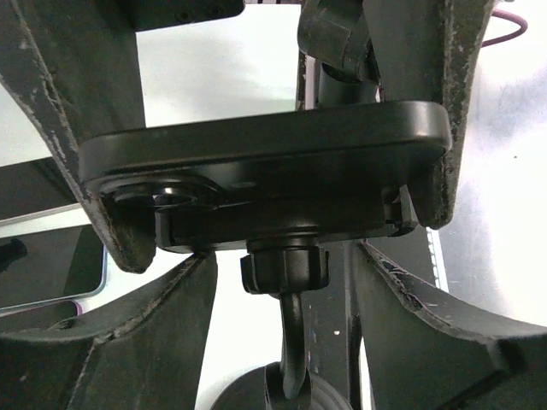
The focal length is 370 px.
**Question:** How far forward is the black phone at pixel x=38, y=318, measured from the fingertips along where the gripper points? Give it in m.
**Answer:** 0.040 metres.

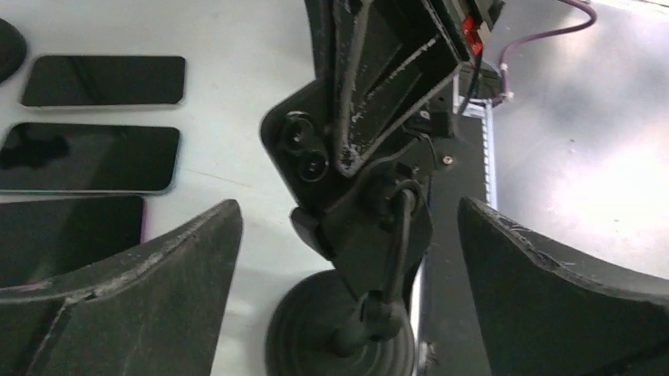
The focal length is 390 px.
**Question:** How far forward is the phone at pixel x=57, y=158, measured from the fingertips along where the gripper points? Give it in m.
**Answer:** 0.136 metres.

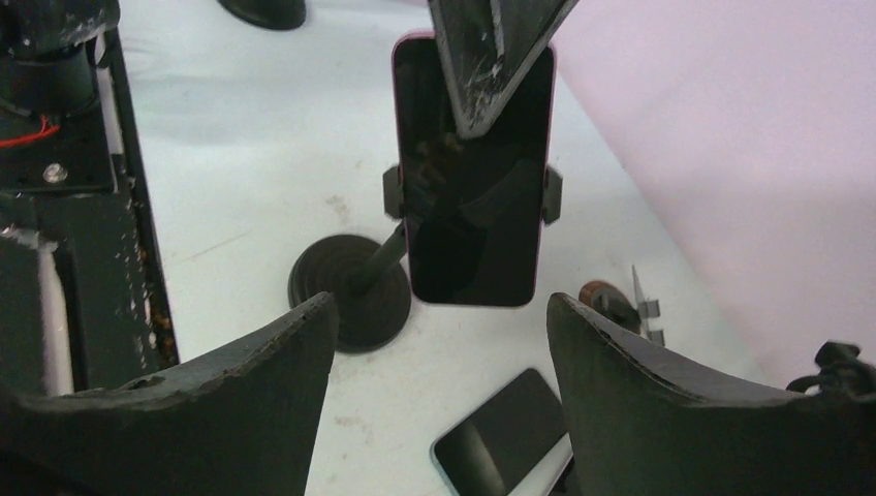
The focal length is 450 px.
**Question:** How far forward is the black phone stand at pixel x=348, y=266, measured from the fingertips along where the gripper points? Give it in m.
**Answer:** 0.170 metres.

